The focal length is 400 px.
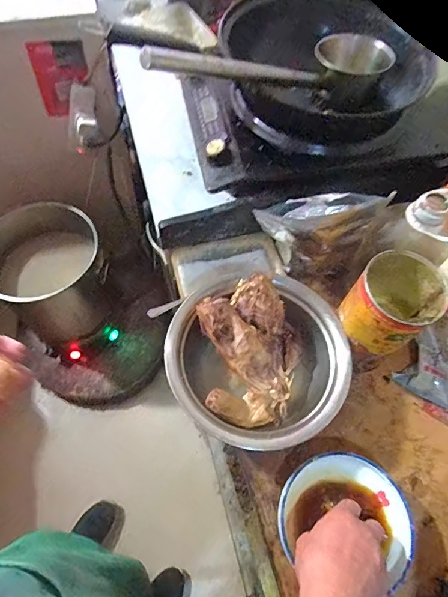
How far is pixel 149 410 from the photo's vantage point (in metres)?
1.43

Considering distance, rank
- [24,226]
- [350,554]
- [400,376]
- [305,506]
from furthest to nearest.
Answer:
1. [24,226]
2. [400,376]
3. [305,506]
4. [350,554]

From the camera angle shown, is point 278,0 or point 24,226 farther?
point 24,226

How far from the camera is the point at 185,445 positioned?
1.41m

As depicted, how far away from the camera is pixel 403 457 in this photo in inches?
22.48

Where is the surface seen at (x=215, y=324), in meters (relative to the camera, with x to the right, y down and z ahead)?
(-0.011, 0.034, 0.534)

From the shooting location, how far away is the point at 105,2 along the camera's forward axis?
2.961 ft

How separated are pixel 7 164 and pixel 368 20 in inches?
39.02

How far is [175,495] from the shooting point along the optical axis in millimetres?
1375

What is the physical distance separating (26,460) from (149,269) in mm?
746

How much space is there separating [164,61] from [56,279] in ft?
3.14

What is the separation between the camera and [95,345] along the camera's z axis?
4.476 feet

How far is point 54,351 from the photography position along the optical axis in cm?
134.5

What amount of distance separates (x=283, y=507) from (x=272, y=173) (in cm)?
45.3

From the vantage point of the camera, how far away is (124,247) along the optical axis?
1.29 metres

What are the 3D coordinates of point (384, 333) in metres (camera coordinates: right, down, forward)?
(0.198, 0.043, 0.499)

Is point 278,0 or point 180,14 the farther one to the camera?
point 180,14

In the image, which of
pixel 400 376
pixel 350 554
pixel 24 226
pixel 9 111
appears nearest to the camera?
pixel 350 554

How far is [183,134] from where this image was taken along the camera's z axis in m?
0.74

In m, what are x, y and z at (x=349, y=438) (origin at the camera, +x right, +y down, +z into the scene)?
(0.183, 0.204, 0.584)

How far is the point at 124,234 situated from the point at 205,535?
100.3 cm

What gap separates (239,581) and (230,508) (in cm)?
19.4

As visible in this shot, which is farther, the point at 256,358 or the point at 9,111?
the point at 9,111
